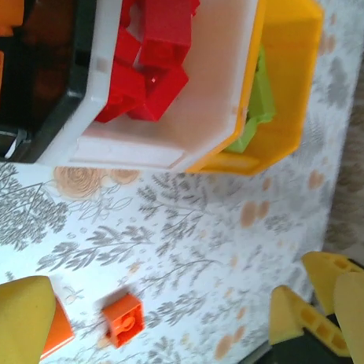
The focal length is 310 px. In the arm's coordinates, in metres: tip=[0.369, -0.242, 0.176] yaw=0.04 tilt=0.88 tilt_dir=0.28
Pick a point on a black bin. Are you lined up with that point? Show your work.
Black bin: at (45, 120)
Spot straight below the gripper: (5, 190)
Offset right in the picture ≈ 0.005 m
Offset up in the picture ≈ 0.046 m
Picture right, in the arm's axes = (cos(yaw), sin(yaw)) = (cos(0.04), sin(0.04)) = (0.999, 0.040)
Picture up, in the arm's axes = (-sin(yaw), cos(yaw)) = (-0.040, 0.999)
Move = offset right · picture right + offset up · picture up = 0.005 · (0.999, 0.040) + 0.046 · (-0.040, 0.999) = (0.003, 0.046) m
Target = tip + move = (0.369, -0.242) + (0.003, 0.046) = (0.372, -0.196) m
Length of the move = √(0.003² + 0.046²) = 0.046 m
Lined up (within 0.02 m)? 0.046 ≥ 0.02, so no
